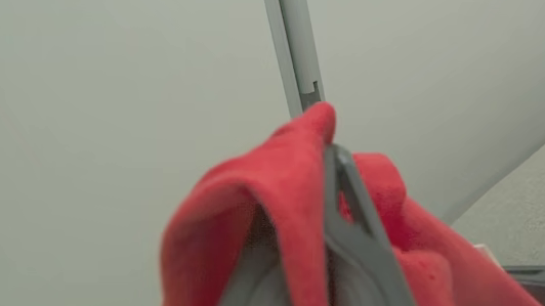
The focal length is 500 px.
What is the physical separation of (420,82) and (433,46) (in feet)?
0.252

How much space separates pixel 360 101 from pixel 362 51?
3.28 inches

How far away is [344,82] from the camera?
0.790m

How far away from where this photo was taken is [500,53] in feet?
3.496

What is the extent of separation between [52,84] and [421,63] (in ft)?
2.069

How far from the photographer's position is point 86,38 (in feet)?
1.800

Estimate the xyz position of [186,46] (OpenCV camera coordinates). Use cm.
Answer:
(-10.4, -13.2, 61.9)

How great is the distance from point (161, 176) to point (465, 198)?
0.710 meters

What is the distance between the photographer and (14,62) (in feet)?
1.681

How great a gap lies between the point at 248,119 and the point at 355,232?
61.8cm

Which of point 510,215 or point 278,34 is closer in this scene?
point 510,215

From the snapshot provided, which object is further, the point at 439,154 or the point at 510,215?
the point at 439,154

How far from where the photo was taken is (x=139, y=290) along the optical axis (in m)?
0.632

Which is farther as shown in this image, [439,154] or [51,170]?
[439,154]

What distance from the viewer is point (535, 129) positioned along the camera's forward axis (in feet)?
4.022

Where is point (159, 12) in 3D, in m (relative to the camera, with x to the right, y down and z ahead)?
(-0.132, -0.166, 0.592)

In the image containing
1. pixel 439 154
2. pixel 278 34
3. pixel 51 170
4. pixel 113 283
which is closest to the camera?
pixel 51 170

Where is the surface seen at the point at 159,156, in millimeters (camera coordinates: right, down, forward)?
(-135, 3, 621)

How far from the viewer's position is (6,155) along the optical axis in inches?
20.54

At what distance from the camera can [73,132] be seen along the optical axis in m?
0.557

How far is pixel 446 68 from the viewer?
3.124ft

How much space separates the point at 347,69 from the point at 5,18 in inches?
18.77

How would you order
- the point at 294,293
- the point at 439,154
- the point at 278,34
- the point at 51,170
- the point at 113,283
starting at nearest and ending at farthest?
the point at 294,293 < the point at 51,170 < the point at 113,283 < the point at 278,34 < the point at 439,154
